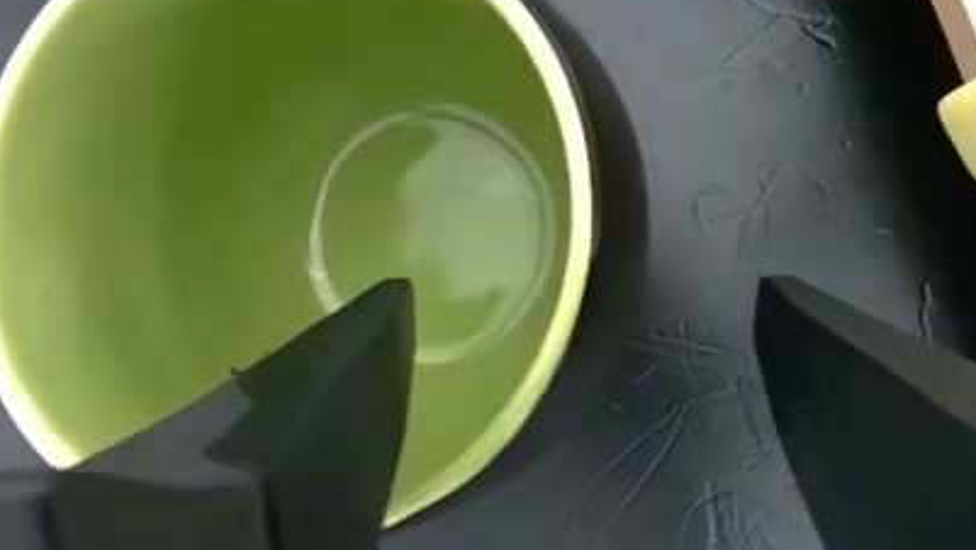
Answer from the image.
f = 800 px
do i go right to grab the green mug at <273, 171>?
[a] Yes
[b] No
[b]
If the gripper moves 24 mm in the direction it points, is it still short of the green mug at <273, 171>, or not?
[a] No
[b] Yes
[b]
